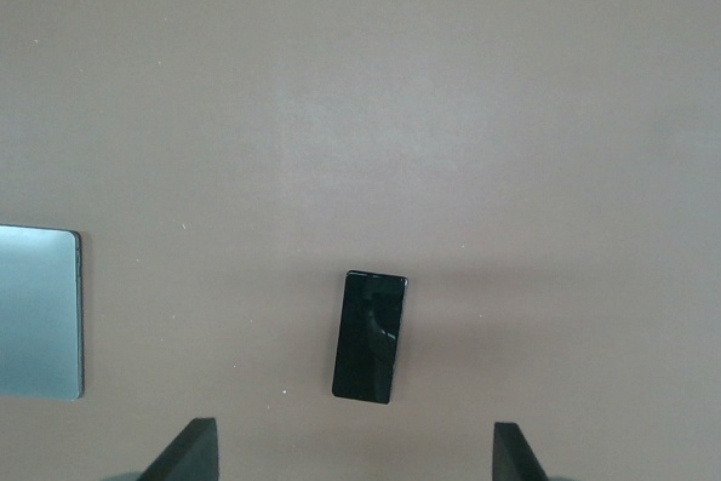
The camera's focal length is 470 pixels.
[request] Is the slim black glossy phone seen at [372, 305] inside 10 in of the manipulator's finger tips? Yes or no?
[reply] no
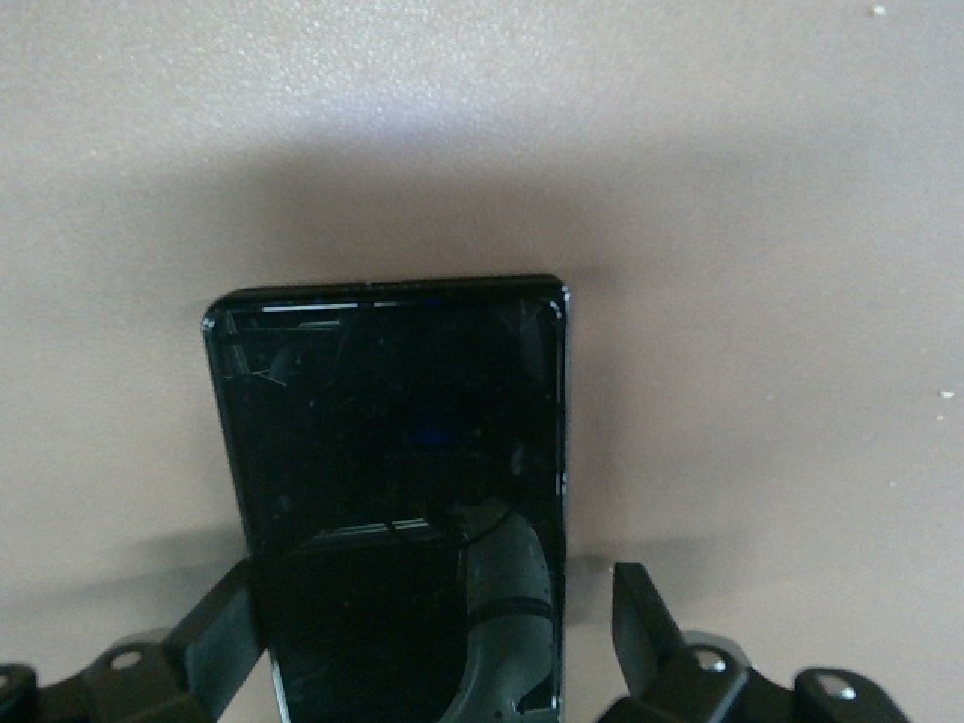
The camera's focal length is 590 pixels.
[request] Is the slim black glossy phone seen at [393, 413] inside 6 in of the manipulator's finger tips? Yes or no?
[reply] yes
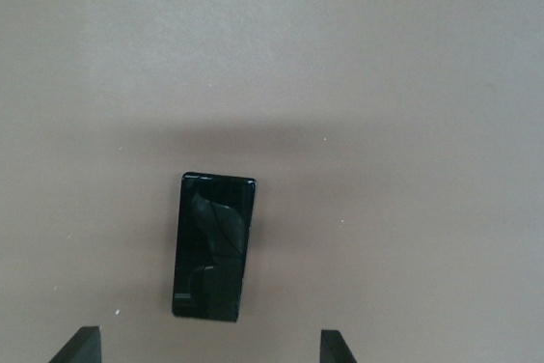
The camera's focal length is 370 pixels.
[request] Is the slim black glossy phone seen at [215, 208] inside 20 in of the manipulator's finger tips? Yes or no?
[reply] yes
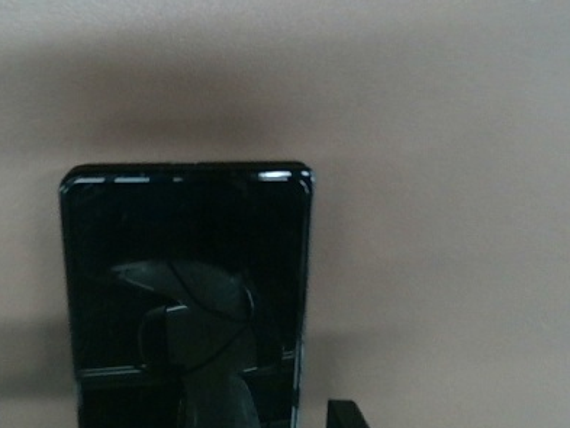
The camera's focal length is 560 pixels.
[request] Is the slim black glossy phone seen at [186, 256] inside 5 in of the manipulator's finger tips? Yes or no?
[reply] yes
